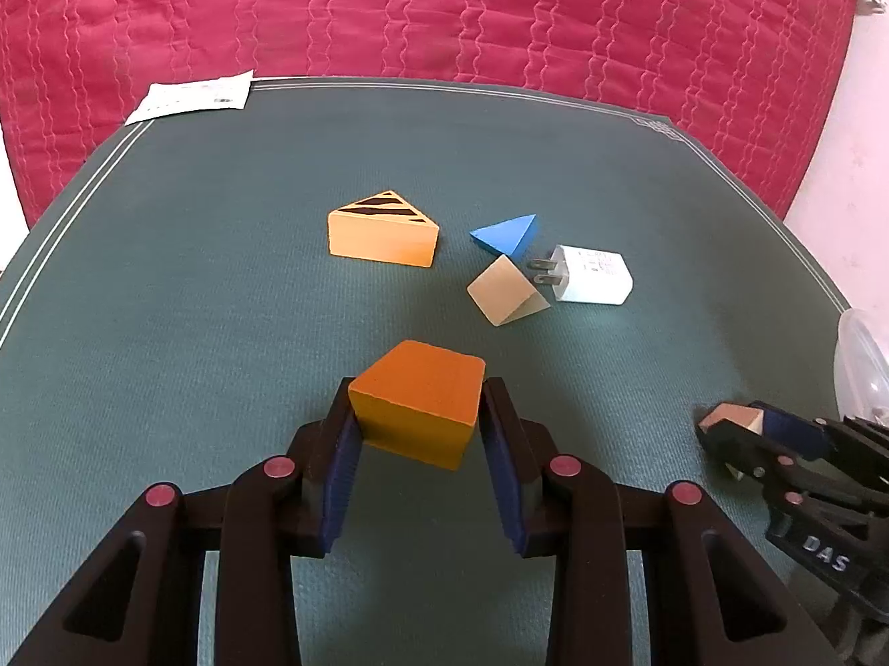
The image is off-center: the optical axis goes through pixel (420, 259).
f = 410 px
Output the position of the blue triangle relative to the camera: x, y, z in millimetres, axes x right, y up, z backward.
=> (45, 23, -223)
